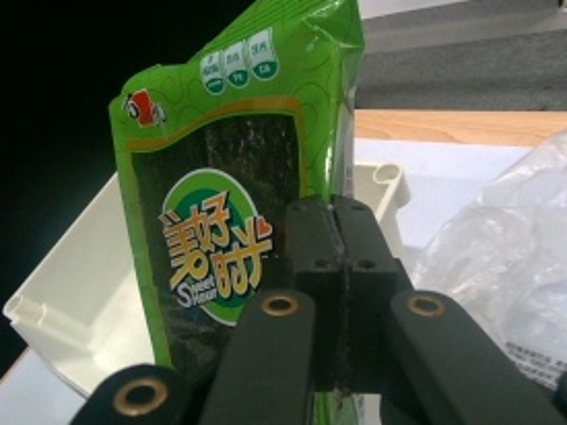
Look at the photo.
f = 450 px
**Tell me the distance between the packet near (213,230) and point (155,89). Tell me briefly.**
Around 0.048 meters, point to point.

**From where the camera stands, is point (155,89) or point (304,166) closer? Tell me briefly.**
Should be point (304,166).

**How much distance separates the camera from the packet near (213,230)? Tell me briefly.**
About 0.143 meters from the camera.

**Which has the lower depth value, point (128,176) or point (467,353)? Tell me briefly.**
Point (467,353), by the look of it.

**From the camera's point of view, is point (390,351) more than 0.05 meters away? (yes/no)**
yes

